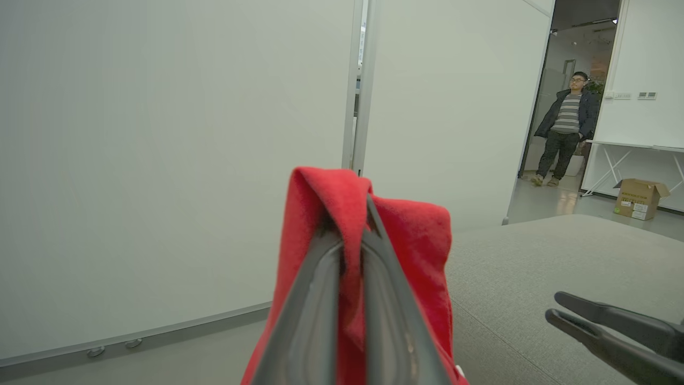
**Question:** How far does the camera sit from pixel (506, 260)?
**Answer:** 61.1 centimetres.

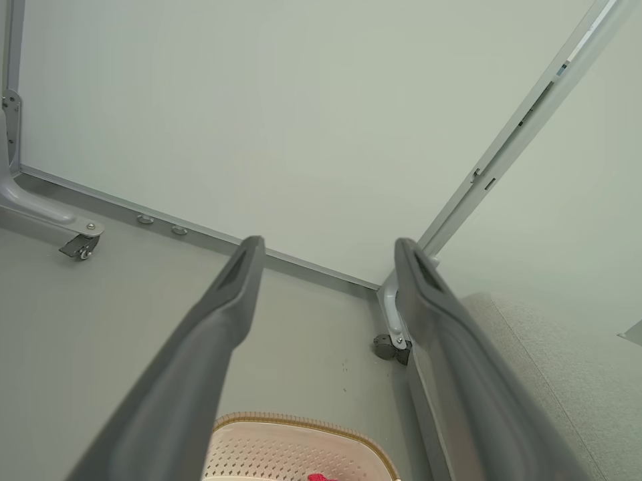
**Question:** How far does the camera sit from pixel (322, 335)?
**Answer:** 82.5 centimetres.

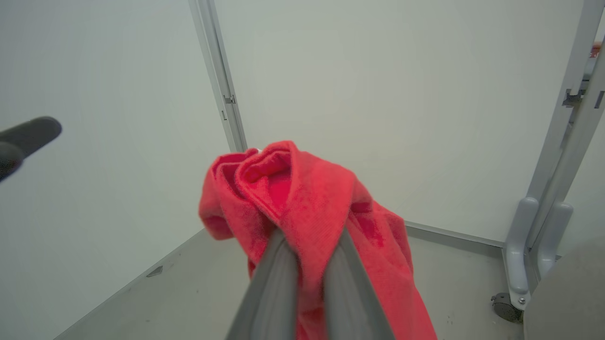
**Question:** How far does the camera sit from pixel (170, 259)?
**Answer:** 86.3 centimetres.

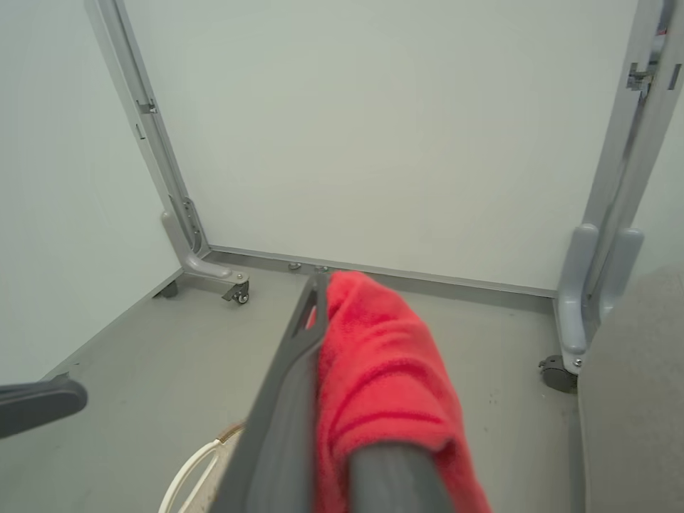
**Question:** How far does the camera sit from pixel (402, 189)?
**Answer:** 75.1 centimetres.

